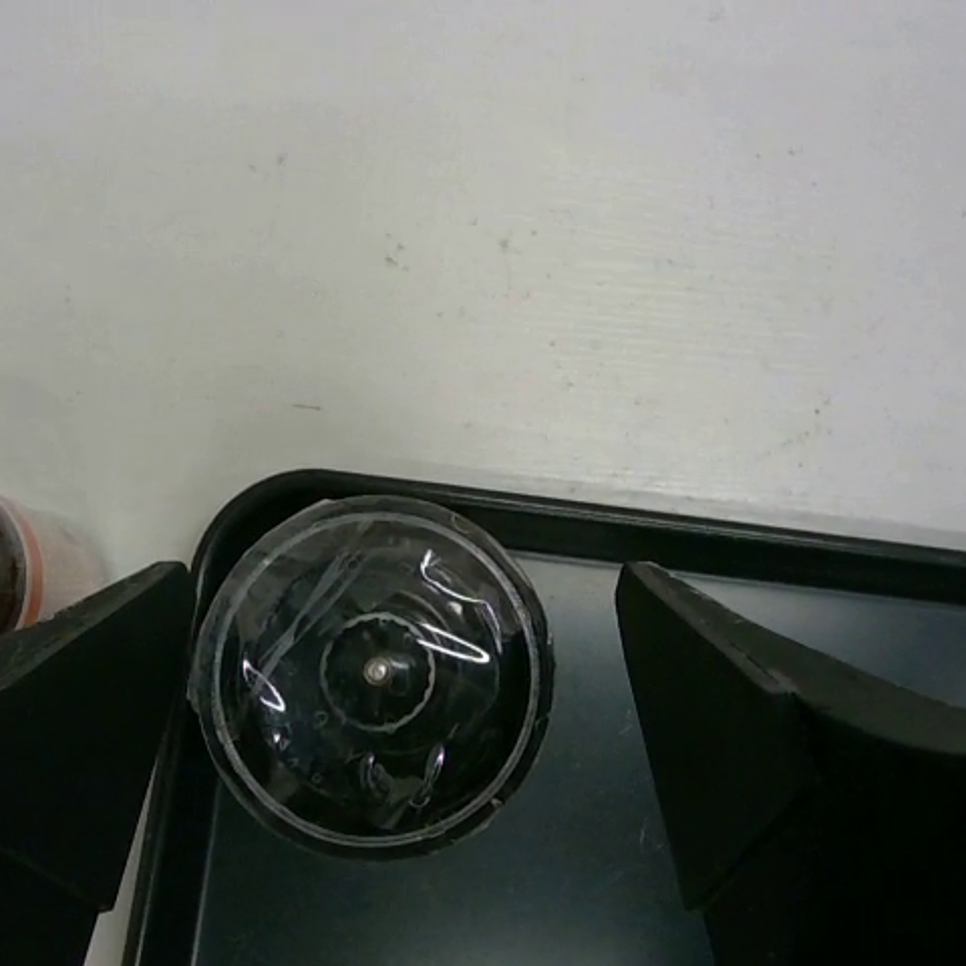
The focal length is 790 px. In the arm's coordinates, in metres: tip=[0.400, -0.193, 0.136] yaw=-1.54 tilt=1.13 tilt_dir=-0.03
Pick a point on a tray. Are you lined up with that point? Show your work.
Tray: pixel (568, 880)
Going straight down, the gripper lands at: (400, 581)
Offset right in the picture ~ 0.065 m
Offset up in the picture ~ -0.081 m
Picture right, in the arm's axes = (cos(yaw), sin(yaw)) = (cos(-1.54), sin(-1.54)) = (0.031, -1.000)
Picture up, in the arm's axes = (-sin(yaw), cos(yaw)) = (1.000, 0.031)
Move = offset right * picture right + offset up * picture up = 0.065 * (0.031, -1.000) + (-0.081) * (1.000, 0.031) = (-0.079, -0.068) m
New position = tip + move = (0.400, -0.193) + (-0.079, -0.068) = (0.321, -0.261) m
Distance to move = sqrt((-0.079)**2 + (-0.068)**2) = 0.104 m
Lined up (within 0.02 m)? 0.104 >= 0.02, so no
